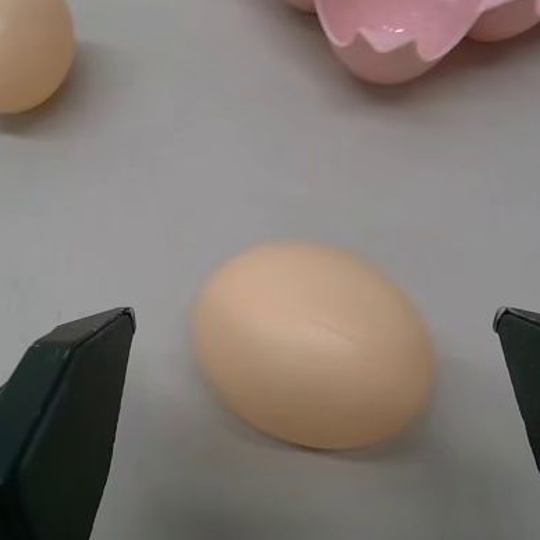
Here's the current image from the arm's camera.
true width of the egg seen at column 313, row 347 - 50 mm.
